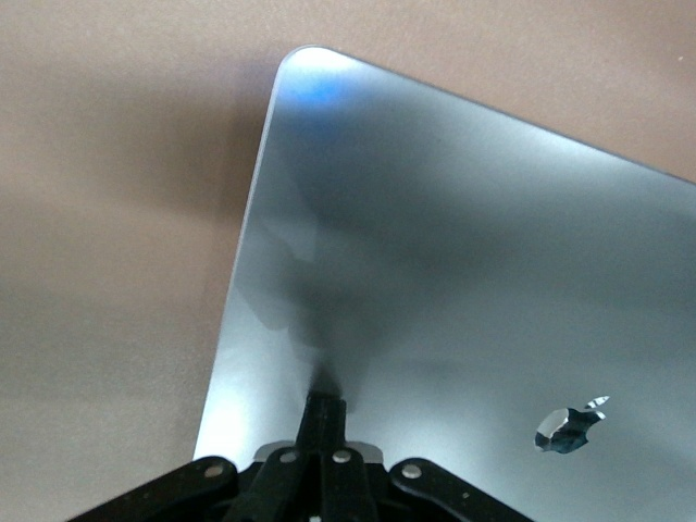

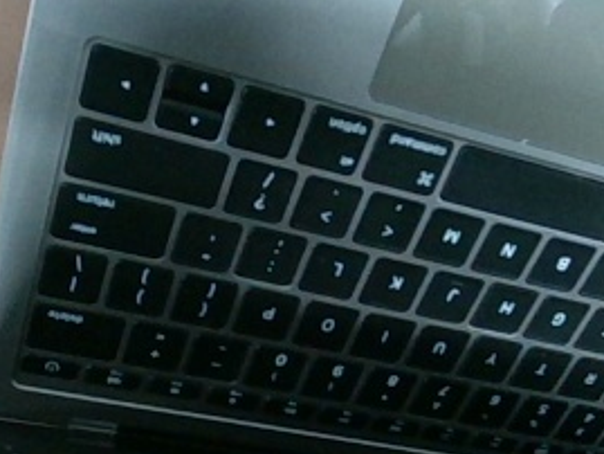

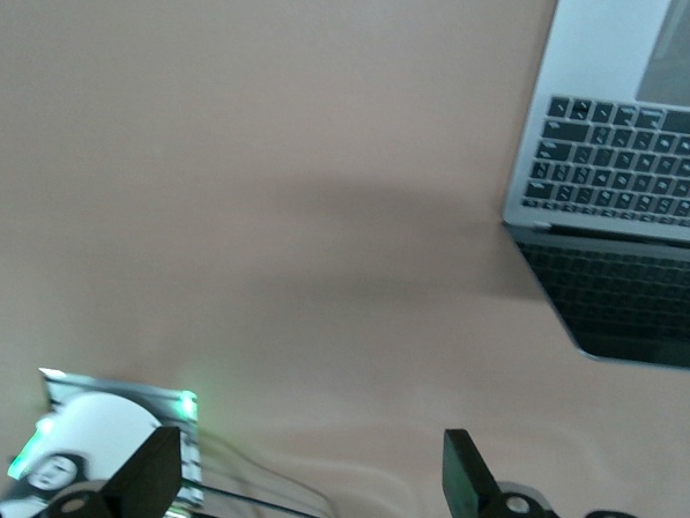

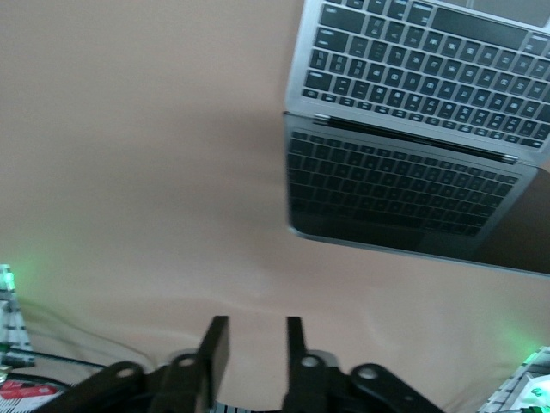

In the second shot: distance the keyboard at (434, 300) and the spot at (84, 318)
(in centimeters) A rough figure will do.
10
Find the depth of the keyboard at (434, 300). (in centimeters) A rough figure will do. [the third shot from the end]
26
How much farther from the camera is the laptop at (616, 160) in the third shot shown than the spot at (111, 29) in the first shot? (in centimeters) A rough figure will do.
30
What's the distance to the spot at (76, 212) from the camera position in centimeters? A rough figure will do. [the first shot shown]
12
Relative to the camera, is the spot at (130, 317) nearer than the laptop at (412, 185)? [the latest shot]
Nope.
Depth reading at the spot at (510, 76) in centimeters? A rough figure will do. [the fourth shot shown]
32
